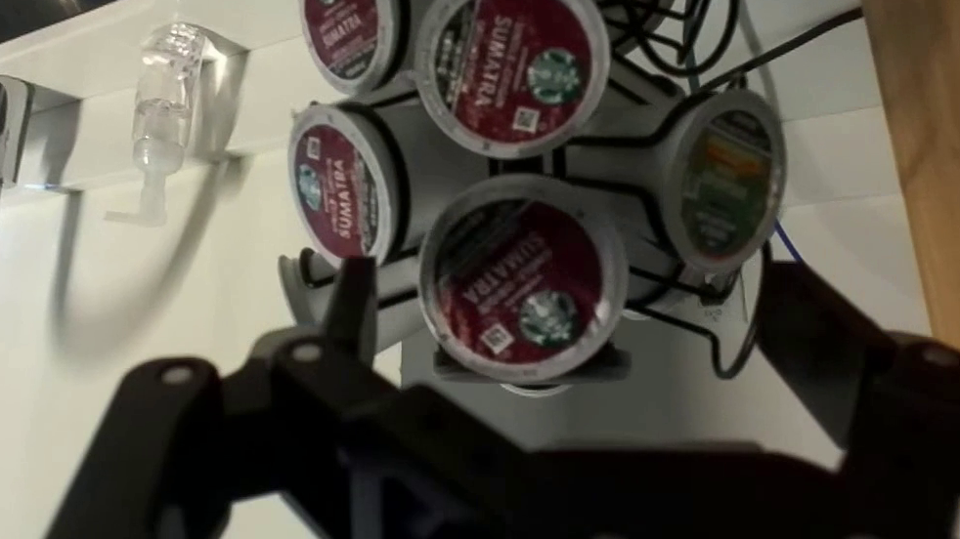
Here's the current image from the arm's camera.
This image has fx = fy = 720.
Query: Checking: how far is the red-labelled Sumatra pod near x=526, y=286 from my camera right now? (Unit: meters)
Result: 0.168
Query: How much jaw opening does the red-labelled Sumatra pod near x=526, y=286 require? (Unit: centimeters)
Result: 4.8
